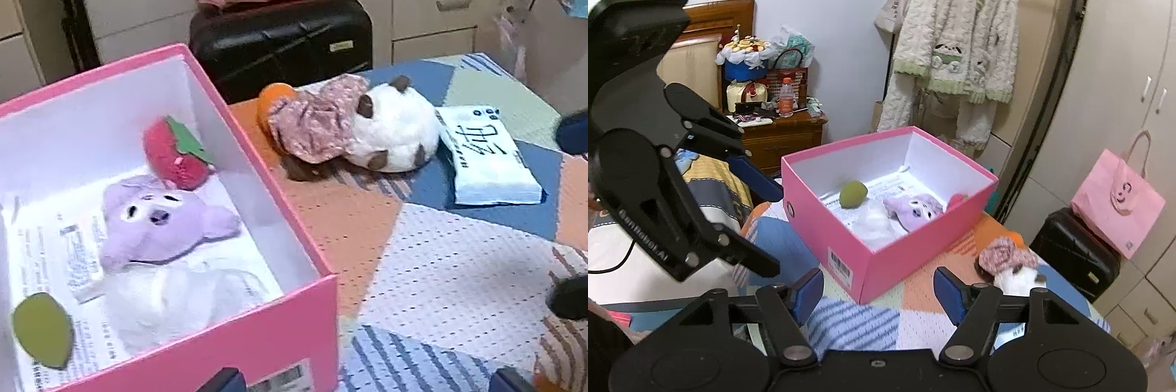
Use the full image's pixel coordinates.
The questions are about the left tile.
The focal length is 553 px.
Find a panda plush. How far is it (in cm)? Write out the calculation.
Pixel: (393, 134)
Edge pixels: (382, 173), (410, 84)
Size in pixels = √((410 - 382)² + (173 - 84)²) = 93 px
True size ≈ 7.5 cm
Depth = focal length · true size / size in pixels = 553 · 7.5 / 93 = 44.6 cm
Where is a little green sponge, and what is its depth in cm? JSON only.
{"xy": [41, 326], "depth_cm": 31.1}
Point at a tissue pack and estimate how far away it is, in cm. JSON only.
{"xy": [493, 156], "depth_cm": 43.8}
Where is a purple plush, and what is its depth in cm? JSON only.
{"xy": [156, 230], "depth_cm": 36.2}
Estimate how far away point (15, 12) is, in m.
0.958
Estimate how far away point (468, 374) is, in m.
0.327
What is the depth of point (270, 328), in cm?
24.1
